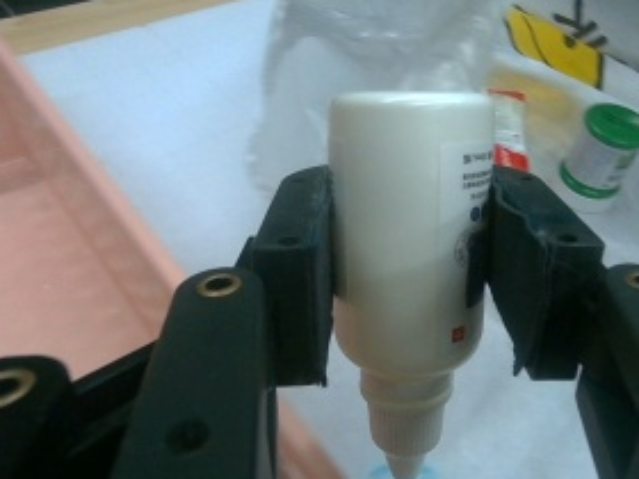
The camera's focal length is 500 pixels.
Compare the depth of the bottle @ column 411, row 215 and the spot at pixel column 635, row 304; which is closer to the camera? spot at pixel column 635, row 304
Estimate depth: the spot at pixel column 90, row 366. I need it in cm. 21.9
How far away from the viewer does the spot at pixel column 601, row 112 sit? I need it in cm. 26.7
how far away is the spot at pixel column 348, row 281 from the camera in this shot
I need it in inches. 3.9
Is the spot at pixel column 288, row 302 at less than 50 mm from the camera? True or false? False
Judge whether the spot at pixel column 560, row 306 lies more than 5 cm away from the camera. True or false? True
